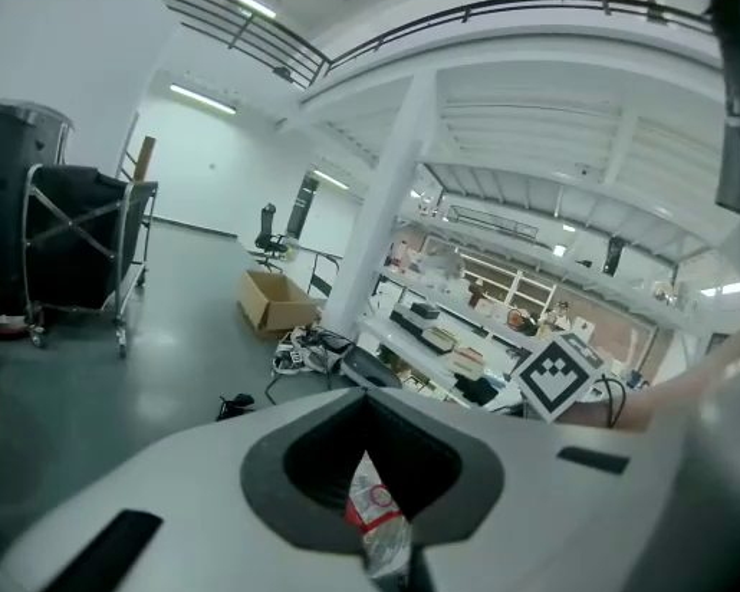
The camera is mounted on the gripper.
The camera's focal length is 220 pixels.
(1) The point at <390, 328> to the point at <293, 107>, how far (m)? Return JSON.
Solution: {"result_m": 3.65}
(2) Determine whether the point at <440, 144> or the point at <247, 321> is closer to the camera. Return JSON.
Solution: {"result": "point at <247, 321>"}
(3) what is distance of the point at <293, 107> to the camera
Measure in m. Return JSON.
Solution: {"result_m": 2.61}
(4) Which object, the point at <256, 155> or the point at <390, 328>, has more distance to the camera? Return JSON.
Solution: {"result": "point at <256, 155>"}
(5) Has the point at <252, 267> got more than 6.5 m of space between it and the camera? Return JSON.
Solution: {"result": false}
